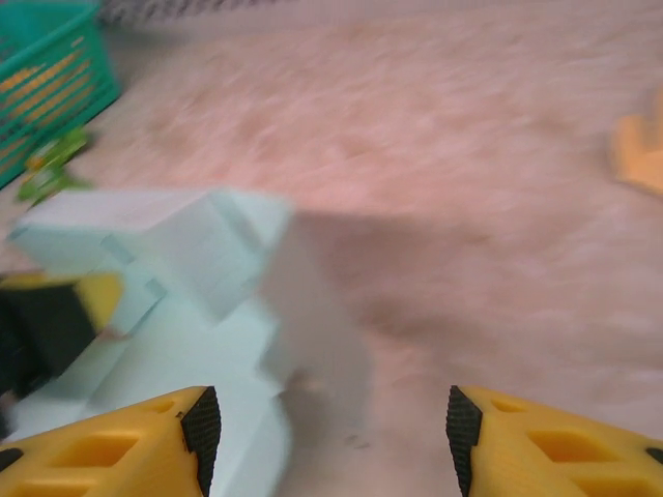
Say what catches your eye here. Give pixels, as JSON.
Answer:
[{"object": "box", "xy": [197, 311]}]

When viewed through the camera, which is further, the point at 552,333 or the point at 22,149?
the point at 22,149

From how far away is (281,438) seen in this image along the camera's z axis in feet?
0.747

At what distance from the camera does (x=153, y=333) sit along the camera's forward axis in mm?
284

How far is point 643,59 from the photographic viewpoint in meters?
0.348

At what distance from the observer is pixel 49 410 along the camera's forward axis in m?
0.263

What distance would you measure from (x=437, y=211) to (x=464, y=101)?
0.442 ft

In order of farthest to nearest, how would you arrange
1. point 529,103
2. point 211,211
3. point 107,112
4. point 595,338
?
point 107,112, point 529,103, point 595,338, point 211,211

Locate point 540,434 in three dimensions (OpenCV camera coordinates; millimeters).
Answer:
(36, 31, 69)

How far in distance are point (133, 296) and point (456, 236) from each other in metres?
0.229

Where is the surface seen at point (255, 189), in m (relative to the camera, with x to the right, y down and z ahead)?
(-0.068, -0.056, 0.364)

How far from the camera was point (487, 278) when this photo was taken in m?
0.258

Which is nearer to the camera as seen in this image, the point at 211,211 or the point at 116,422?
the point at 116,422

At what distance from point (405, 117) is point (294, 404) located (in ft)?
0.888

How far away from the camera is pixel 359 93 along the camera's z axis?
418mm

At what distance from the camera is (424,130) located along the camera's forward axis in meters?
0.359

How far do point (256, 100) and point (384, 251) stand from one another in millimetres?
269

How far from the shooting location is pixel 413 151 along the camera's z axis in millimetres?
346
